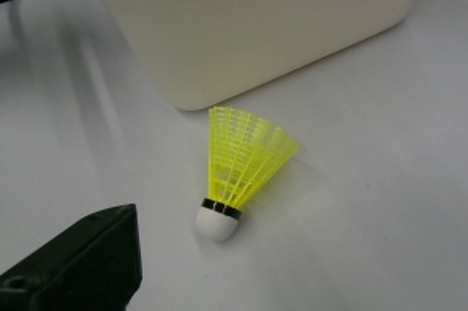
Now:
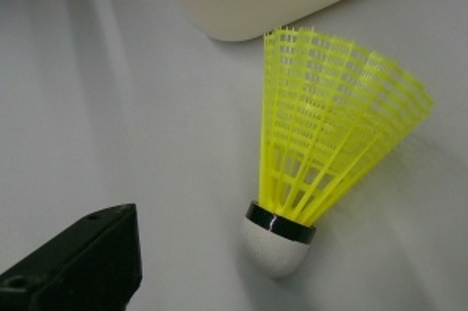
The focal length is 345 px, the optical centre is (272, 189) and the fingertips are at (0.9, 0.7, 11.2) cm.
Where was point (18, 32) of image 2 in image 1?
[37, 103]
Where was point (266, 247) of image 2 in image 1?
[212, 219]
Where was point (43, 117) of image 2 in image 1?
[58, 158]
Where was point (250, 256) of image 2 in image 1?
[204, 227]
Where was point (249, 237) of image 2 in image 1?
[202, 216]
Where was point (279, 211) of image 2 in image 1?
[219, 200]
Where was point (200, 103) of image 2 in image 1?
[170, 147]
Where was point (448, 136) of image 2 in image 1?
[317, 162]
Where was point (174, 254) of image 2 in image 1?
[155, 237]
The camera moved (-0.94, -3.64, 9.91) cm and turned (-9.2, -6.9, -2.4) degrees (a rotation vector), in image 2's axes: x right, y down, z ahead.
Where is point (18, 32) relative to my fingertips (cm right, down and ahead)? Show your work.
In image 1: (37, 103)
Lens distortion: small
Without the rotation = (37, 103) rotated by (9.2, 6.9, 2.4) degrees = (88, 41)
Shift in x = 88 − 18 = 70 px
Pixels from centre = 88 − 272 = -184 px
Depth = (focal length × move right − pixels from centre × move ahead) / shift = (345 × (-0.94) − (-184) × 9.91) / 70 = (-324.3 − (-1823.44)) / 70 = 1499.14 / 70 = 21.4 cm
Right of the camera ≈ -16.0 cm
Down from the camera ≈ -9.9 cm
Offset = (right, down, depth) − fingertips = (-16.0, -9.9, 21.4) − (0.9, 0.7, 11.2) = (-16.9, -10.6, 10.2) cm
Would closing now pinch that exact spot? no
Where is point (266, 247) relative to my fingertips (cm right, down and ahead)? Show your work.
In image 1: (212, 219)
Lens distortion: small
Without the rotation = (212, 219) rotated by (9.2, 6.9, 2.4) degrees = (254, 162)
Shift in y = 162 − 247 = -85 px
Pixels from centre = 162 − 189 = -27 px
Depth = (focal length × move down − pixels from centre × move ahead) / shift = (345 × (-3.64) − (-27) × 9.91) / (-85) = (-1255.8 − (-267.57)) / (-85) = -988.23 / (-85) = 11.6 cm
Right of the camera = (x − centre x) × depth / focal length = (266 − 272) × 11.6 / 345 = -0.2 cm
Down from the camera = (y − centre y) × depth / focal length = (247 − 189) × 11.6 / 345 = 2.0 cm
Offset = (right, down, depth) − fingertips = (-0.2, 2.0, 11.6) − (0.9, 0.7, 11.2) = (-1.1, 1.3, 0.4) cm
Would closing now pinch that exact spot? maybe
